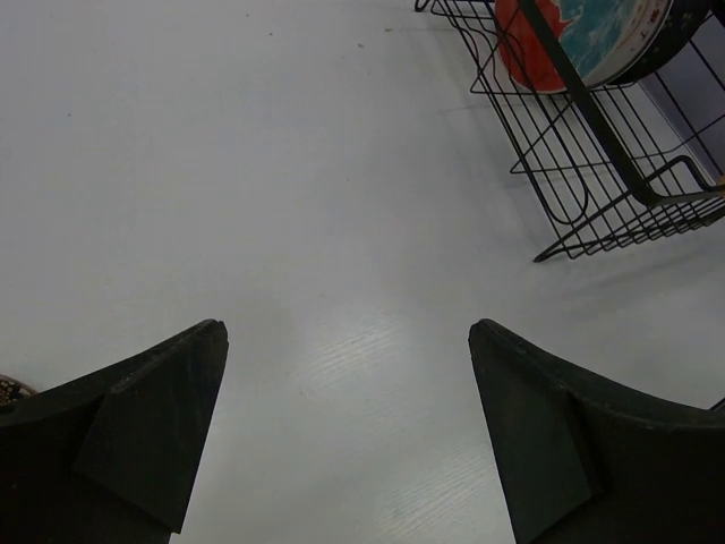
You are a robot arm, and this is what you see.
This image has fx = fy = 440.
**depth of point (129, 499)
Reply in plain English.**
It's roughly 9.0cm from the lens.

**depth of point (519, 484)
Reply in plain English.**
It's roughly 10.7cm from the lens.

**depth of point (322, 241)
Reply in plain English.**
It's roughly 41.1cm from the lens.

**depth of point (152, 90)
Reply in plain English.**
It's roughly 41.9cm from the lens.

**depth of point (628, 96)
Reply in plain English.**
It's roughly 65.8cm from the lens.

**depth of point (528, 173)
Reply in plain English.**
It's roughly 49.7cm from the lens.

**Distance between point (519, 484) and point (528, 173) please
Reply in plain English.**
About 44.9cm, straight-line.

